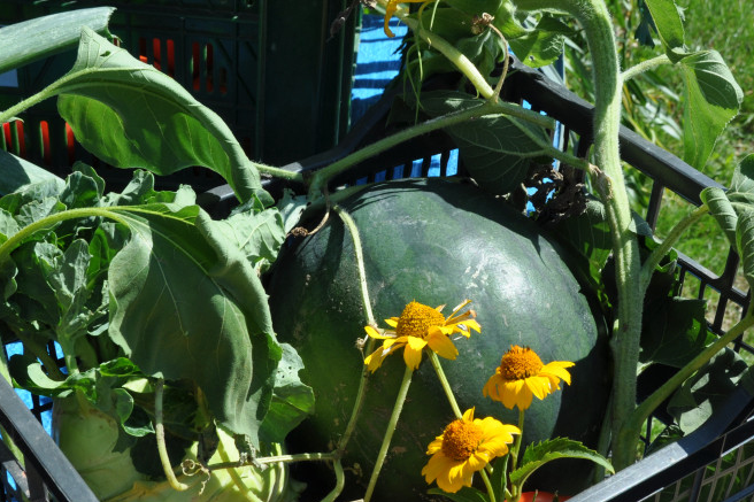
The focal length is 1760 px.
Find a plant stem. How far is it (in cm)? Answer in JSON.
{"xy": [439, 126], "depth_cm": 124.9}
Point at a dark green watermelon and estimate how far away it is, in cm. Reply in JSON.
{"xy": [433, 275], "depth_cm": 121.3}
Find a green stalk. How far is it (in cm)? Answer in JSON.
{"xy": [31, 231], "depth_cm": 109.2}
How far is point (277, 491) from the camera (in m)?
1.232
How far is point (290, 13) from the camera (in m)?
1.314
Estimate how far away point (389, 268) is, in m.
1.224
